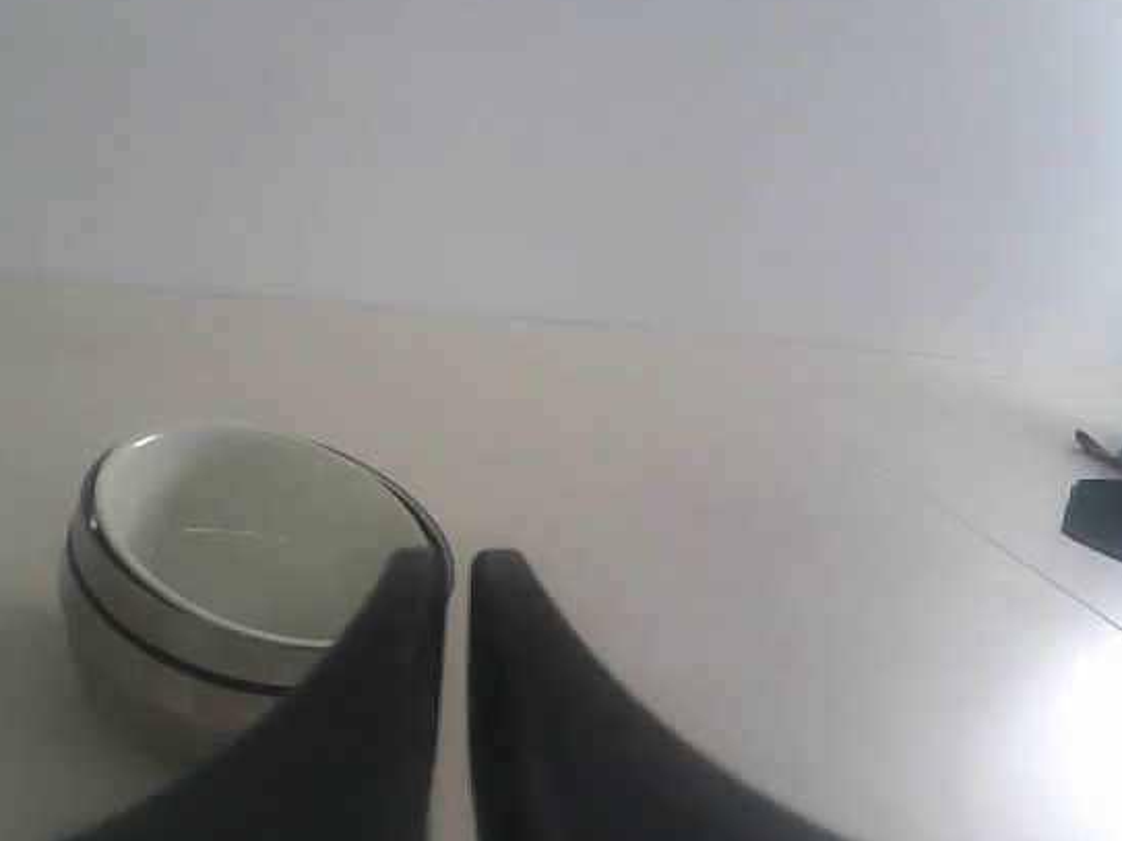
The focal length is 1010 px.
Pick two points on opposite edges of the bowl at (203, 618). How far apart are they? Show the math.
Real size ≈ 13.5 cm
Opposite edges: (75, 662), (358, 461)
Apparent size = √((358 - 75)² + (662 - 461)²) = 347 px
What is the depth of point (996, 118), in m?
1.02
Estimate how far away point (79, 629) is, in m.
0.33
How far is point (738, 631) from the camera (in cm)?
55.5
